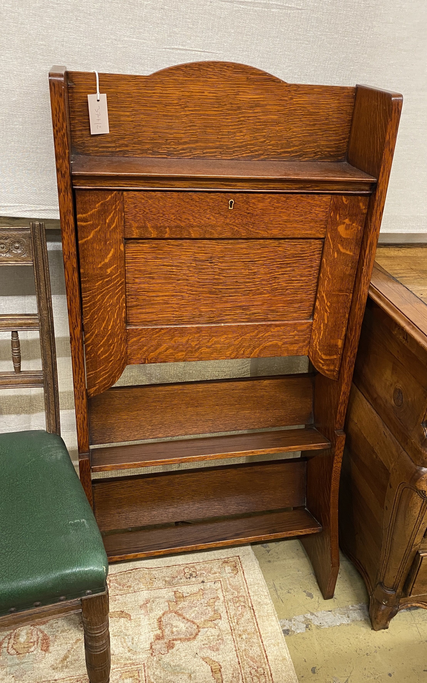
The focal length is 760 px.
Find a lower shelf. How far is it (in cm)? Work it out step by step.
Location: (210, 535)
Edges: (105, 547), (314, 520)
Apparent size = √((314 - 105)² + (547 - 520)²) = 211 px
True size ≈ 61.9 cm
Depth = focal length · true size / apparent size = 760 · 61.9 / 211 = 223.0 cm
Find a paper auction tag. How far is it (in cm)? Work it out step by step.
Location: (98, 114)
Edges: (96, 95), (99, 134)
Apparent size = √((99 - 96)² + (134 - 95)²) = 39 px
True size ≈ 9.2 cm
Depth = focal length · true size / apparent size = 760 · 9.2 / 39 = 179.3 cm
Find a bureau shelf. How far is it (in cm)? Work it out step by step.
Location: (218, 175)
Edges: (73, 171), (374, 179)
Apparent size = √((374 - 73)² + (179 - 171)²) = 301 px
True size ≈ 69.2 cm
Depth = focal length · true size / apparent size = 760 · 69.2 / 301 = 174.7 cm
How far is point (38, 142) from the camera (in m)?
1.907
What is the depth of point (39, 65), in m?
1.839
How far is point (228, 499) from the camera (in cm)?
228.5
